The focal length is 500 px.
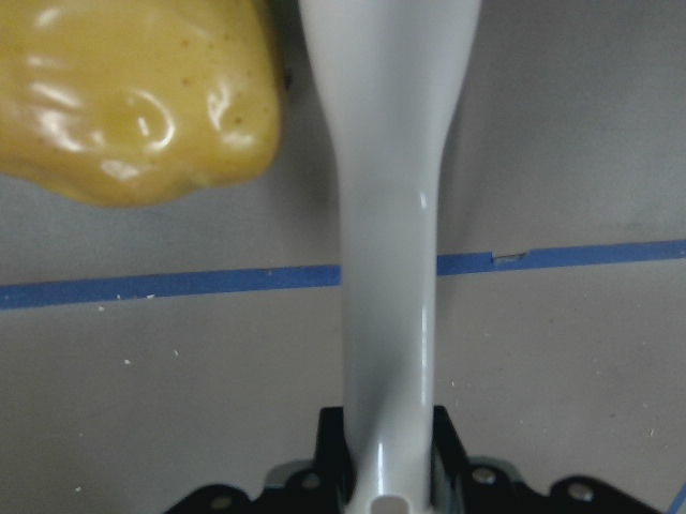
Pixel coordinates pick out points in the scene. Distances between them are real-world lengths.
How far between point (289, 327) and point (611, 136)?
5.65 inches

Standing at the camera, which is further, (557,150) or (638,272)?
(638,272)

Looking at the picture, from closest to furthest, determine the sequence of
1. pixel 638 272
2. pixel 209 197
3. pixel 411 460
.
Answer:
pixel 411 460
pixel 209 197
pixel 638 272

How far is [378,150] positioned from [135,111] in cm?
5.5

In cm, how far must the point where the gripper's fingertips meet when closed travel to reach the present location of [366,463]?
3.7

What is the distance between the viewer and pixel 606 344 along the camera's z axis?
0.246 metres

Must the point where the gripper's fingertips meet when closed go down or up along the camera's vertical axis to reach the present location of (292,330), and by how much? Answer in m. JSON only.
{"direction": "up", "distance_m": 0.028}

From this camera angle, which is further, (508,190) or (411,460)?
(508,190)

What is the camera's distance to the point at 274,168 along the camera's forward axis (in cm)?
16.7

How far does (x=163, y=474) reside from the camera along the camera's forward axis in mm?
233

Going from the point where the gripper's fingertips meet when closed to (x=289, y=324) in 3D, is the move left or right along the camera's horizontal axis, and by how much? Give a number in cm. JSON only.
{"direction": "left", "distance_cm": 3.4}

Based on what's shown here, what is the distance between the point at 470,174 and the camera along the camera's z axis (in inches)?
7.18

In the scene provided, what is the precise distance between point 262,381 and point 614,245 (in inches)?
6.41

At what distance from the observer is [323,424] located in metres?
0.144

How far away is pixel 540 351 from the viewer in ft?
0.786

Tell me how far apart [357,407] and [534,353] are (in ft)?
0.479

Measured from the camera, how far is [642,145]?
0.624 ft

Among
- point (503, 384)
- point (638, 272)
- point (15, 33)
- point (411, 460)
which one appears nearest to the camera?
point (15, 33)

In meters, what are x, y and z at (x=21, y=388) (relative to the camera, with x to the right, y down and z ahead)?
(-0.126, 0.051, 0.193)

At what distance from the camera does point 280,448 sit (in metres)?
0.239

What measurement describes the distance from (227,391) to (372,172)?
141mm

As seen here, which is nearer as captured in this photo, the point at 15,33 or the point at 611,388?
the point at 15,33

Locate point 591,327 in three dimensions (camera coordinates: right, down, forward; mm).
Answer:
(118, 33, 237)

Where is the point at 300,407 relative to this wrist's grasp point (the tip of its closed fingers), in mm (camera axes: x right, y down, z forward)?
(-32, 10, 67)

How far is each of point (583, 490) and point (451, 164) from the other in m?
0.112

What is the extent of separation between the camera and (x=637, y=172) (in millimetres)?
196

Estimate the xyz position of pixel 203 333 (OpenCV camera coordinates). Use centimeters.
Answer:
(-5.6, 3.0, 19.6)
